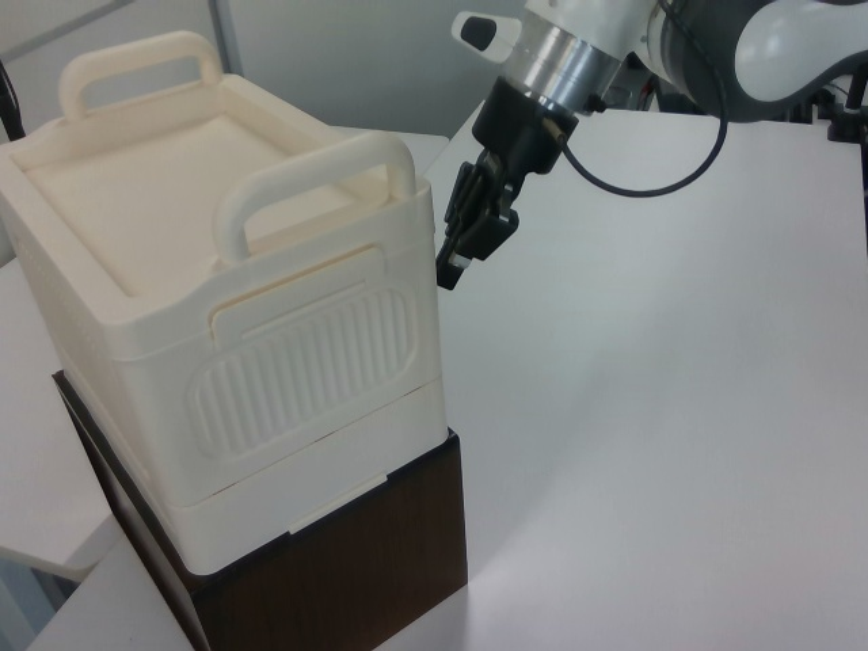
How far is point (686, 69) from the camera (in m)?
0.585
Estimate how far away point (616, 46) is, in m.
0.619
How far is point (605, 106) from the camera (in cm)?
64.1
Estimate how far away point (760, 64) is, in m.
0.547
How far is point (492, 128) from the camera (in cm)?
65.4
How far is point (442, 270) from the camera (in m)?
0.720
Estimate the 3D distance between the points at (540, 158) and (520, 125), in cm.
3.1
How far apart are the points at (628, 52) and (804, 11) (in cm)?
13.4
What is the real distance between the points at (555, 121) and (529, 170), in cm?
4.3
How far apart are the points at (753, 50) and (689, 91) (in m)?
0.059
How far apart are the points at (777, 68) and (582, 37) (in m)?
0.139
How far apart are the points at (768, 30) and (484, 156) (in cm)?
24.9
